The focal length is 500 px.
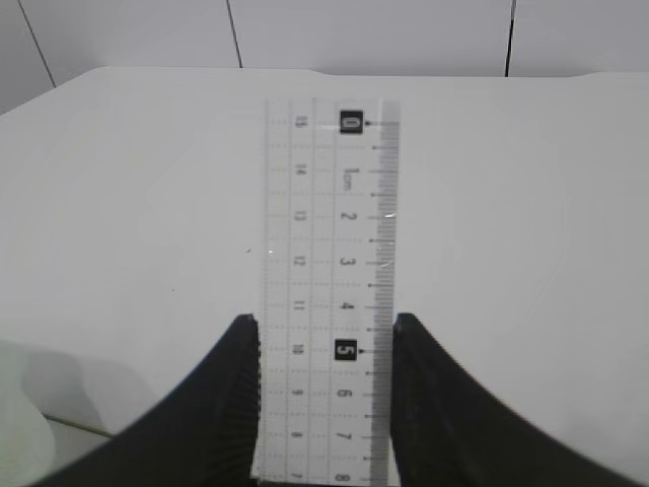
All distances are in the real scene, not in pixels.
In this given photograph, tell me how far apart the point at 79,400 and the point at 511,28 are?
0.599 m

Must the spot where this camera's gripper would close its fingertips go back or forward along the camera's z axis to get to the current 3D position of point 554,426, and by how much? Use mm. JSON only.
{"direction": "forward", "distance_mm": 135}

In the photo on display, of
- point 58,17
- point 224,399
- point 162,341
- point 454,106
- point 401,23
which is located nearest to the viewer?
point 224,399

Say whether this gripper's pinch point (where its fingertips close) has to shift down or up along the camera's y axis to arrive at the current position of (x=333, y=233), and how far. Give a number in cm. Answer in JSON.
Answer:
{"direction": "up", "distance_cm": 2.3}

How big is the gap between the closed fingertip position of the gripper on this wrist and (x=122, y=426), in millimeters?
222

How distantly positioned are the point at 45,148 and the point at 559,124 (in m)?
0.602

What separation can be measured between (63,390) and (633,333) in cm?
34.9

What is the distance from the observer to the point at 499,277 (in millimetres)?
348

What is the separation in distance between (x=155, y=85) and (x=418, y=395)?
78.2cm

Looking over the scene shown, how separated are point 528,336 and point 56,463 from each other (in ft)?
0.912

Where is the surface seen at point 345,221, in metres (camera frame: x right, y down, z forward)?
(0.004, 0.000, 0.108)

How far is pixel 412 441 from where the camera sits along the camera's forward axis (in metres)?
0.092

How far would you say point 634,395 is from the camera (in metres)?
0.265

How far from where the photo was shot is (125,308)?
368 mm

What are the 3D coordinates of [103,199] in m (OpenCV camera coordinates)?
(-0.225, -0.025, 0.506)

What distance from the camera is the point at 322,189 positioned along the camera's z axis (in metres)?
0.107

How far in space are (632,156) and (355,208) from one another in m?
0.441

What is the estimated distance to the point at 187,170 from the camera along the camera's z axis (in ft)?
1.752

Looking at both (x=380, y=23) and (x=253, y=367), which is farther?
(x=380, y=23)

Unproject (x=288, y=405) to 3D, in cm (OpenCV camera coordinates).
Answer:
(-0.8, 4.1, 11.2)

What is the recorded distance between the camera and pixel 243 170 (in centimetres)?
51.9

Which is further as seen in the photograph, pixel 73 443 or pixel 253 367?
pixel 73 443

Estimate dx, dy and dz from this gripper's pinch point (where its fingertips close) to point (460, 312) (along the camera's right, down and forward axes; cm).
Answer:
(8.9, 3.3, 20.4)

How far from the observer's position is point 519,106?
56.5cm

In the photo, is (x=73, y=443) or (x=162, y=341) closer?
(x=73, y=443)

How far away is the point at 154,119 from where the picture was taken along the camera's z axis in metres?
0.667

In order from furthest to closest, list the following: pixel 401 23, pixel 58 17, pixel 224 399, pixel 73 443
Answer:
1. pixel 58 17
2. pixel 401 23
3. pixel 73 443
4. pixel 224 399
